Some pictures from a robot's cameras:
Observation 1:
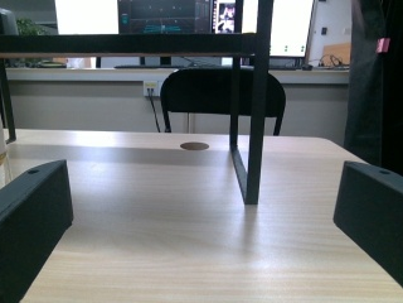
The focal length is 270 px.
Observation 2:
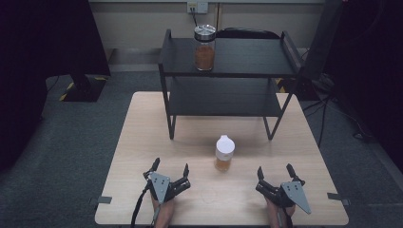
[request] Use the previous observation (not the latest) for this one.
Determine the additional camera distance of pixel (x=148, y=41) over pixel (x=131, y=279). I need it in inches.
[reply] 2.5 inches
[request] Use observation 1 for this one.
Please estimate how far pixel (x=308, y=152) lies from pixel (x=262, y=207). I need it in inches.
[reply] 9.5 inches
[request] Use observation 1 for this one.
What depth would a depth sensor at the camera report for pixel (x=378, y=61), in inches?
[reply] 47.6 inches
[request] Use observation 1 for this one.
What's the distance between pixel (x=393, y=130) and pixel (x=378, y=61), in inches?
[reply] 11.9 inches
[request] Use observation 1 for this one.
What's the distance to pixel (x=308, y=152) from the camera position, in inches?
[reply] 20.0 inches
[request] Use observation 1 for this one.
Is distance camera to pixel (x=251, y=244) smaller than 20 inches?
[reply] yes
